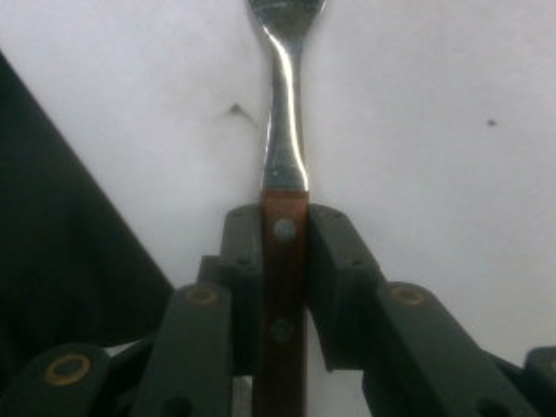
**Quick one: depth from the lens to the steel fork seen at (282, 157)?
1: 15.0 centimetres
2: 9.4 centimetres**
2: 9.4 centimetres

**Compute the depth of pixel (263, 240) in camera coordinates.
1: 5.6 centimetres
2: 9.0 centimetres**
2: 9.0 centimetres

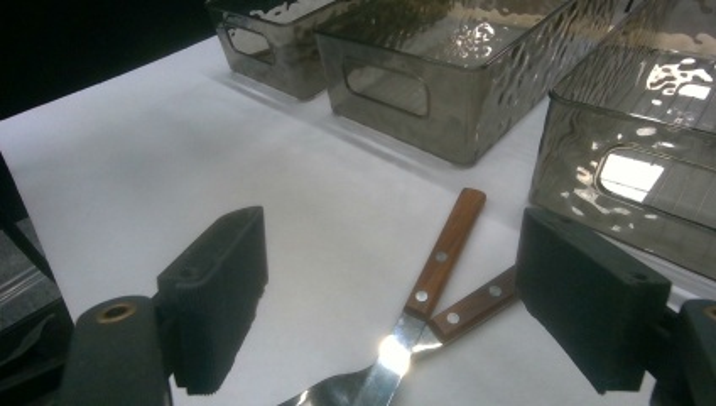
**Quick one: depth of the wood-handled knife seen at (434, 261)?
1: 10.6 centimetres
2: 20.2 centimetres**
2: 20.2 centimetres

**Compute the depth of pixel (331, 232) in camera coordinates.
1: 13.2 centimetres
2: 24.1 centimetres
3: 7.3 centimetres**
2: 24.1 centimetres

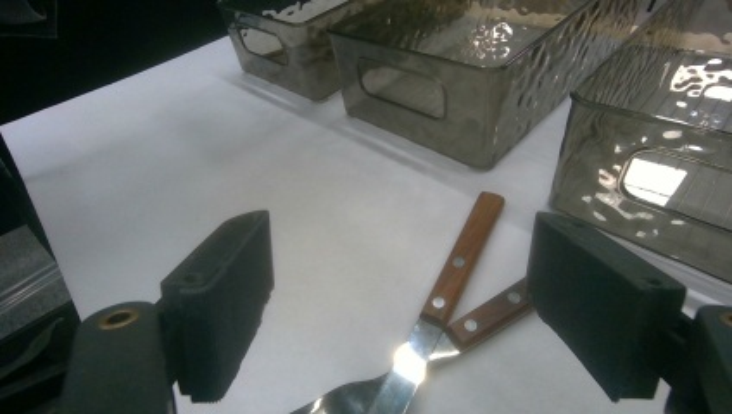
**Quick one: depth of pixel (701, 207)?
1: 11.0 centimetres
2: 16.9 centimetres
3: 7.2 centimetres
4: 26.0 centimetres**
2: 16.9 centimetres

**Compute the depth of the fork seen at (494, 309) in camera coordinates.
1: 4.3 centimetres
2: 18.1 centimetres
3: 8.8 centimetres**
2: 18.1 centimetres

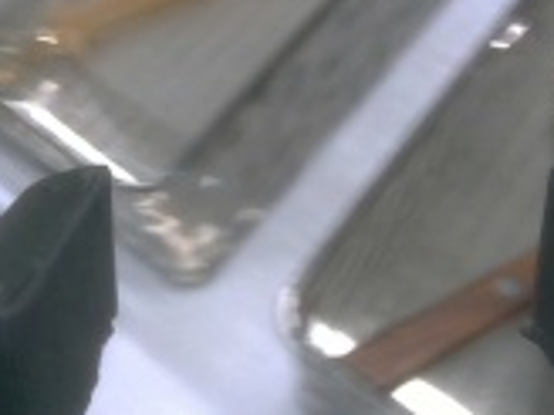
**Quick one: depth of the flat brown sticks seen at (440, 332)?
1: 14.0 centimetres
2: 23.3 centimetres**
2: 23.3 centimetres

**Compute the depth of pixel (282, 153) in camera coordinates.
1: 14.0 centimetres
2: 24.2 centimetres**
2: 24.2 centimetres

